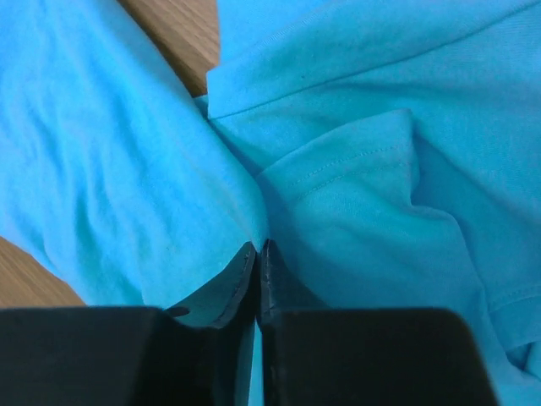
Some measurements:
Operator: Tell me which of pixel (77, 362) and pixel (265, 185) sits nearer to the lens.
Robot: pixel (77, 362)
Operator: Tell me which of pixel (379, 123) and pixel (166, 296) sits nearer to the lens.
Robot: pixel (379, 123)
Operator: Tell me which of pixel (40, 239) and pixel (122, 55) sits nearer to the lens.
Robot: pixel (122, 55)
